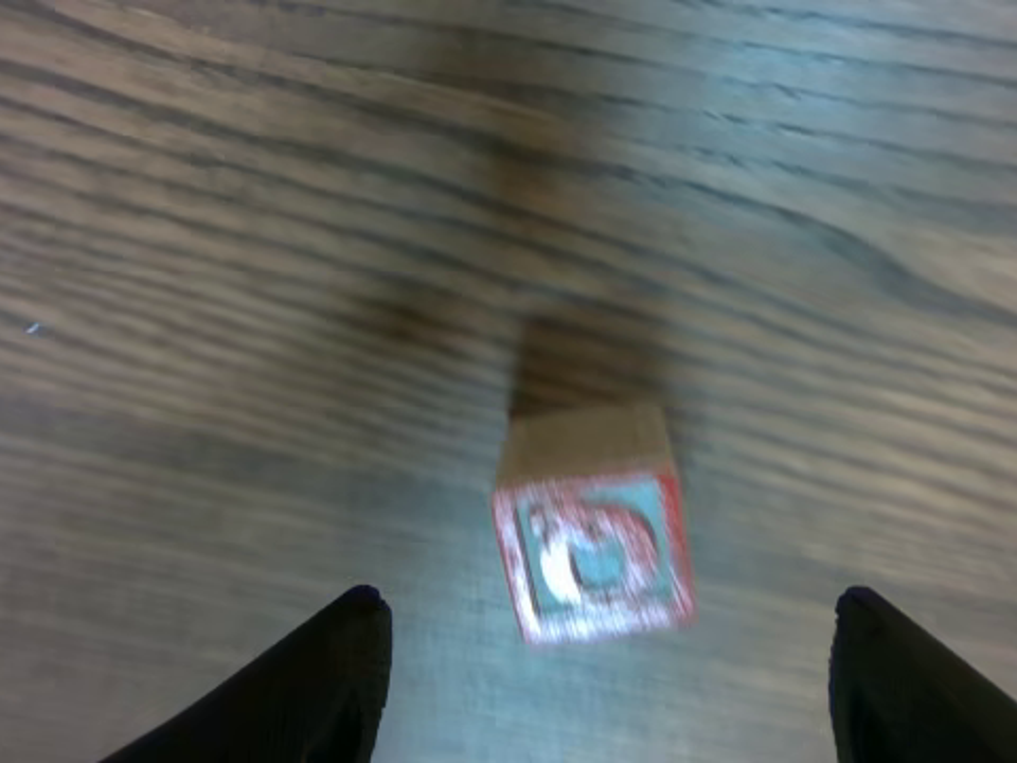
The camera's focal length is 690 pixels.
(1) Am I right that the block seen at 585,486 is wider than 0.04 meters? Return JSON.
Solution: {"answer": false}
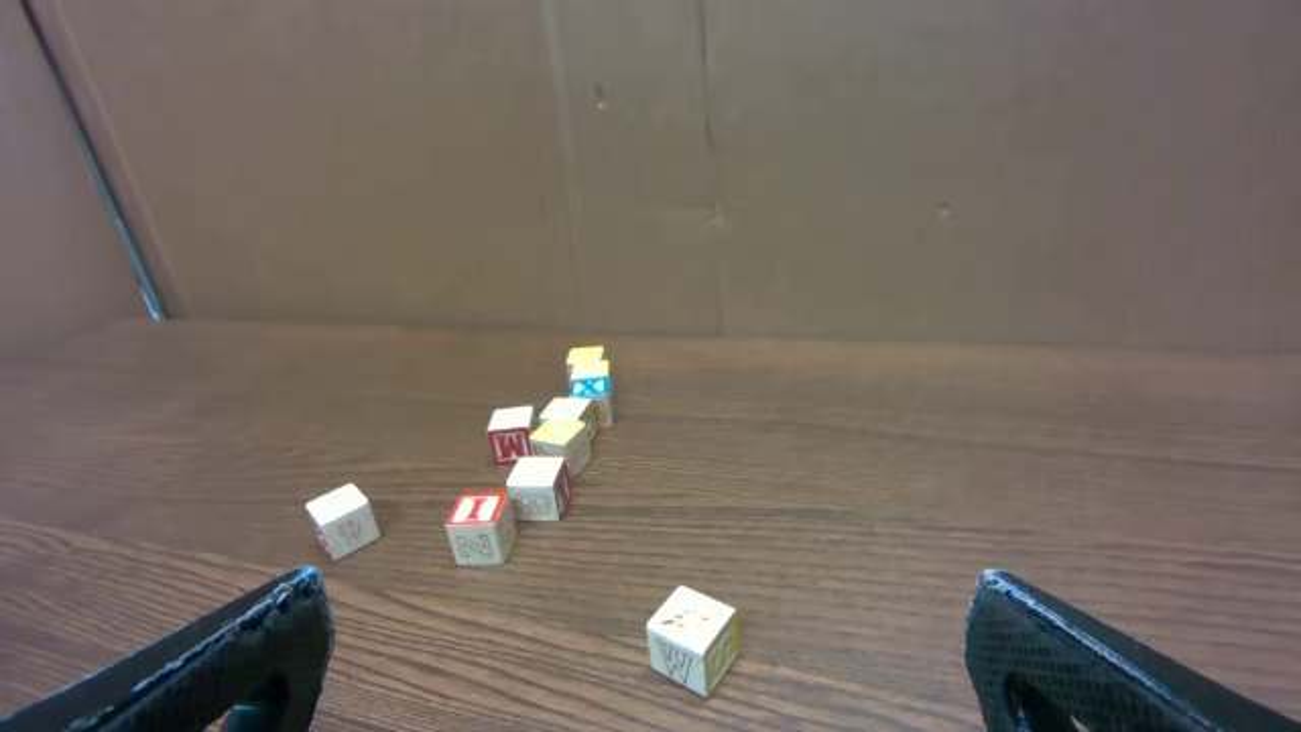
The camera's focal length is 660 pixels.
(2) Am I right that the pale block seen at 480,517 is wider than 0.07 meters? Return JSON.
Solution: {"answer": false}
